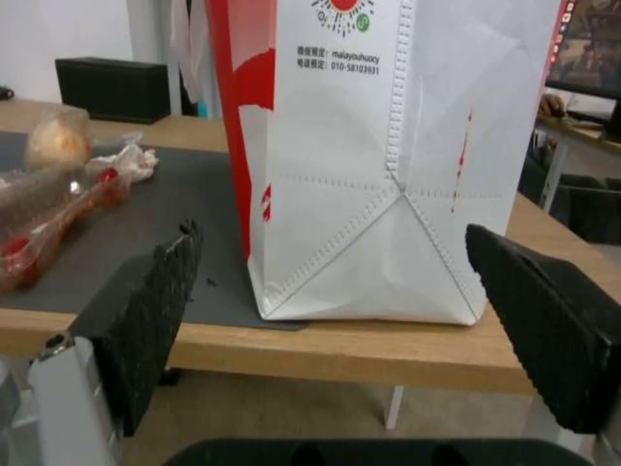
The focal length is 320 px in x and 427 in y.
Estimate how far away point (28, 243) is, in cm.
27.2
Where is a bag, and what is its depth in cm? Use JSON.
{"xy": [381, 162], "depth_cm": 23.5}
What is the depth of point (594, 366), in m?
0.07
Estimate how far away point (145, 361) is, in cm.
8.4
